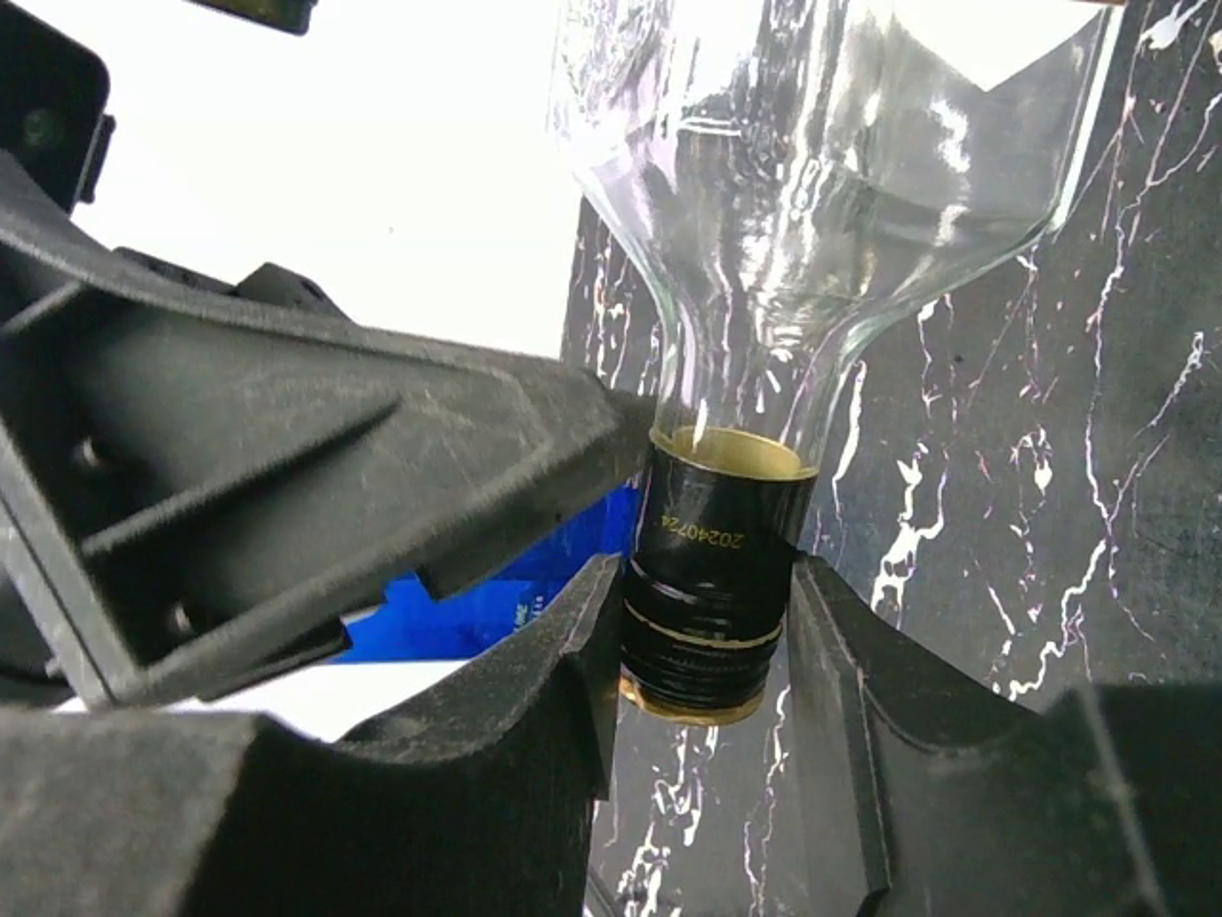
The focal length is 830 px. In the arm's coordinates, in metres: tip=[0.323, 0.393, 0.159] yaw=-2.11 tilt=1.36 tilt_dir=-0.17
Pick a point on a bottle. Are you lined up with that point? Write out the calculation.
Bottle: at (820, 144)
Where the gripper would land if lowered straight down: (712, 572)
Offset right in the image ≈ 0.047 m
Offset up in the image ≈ 0.055 m
Image right, in the arm's axes = (cos(yaw), sin(yaw)) = (cos(-2.11), sin(-2.11)) = (-0.513, -0.858)
Image up, in the arm's axes = (-sin(yaw), cos(yaw)) = (0.858, -0.513)
Move = offset right × image right + offset up × image up = 0.047 × (-0.513, -0.858) + 0.055 × (0.858, -0.513) = (0.023, -0.069) m
New position = tip + move = (0.323, 0.393) + (0.023, -0.069) = (0.346, 0.324) m
Distance to move = √(0.023² + (-0.069)²) = 0.073 m
Lined up (within 0.02 m)? 0.073 ≥ 0.02, so no
